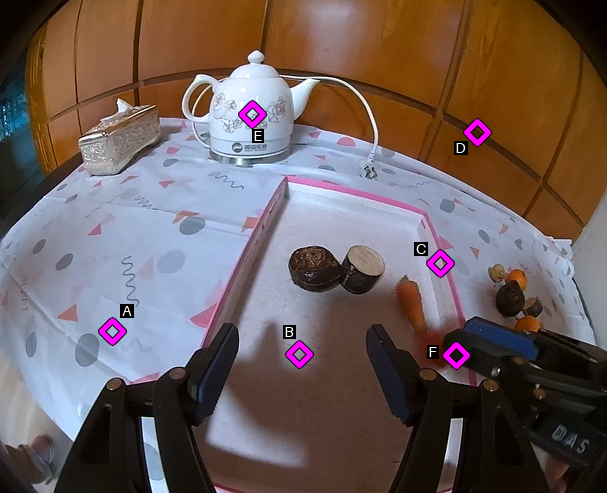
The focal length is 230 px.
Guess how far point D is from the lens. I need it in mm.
349 millimetres

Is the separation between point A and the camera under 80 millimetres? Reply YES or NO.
NO

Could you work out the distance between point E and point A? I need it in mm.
330 millimetres

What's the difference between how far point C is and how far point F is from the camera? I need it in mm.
107 millimetres

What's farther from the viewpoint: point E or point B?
point E

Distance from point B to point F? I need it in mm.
105 millimetres

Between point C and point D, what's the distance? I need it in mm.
413 millimetres

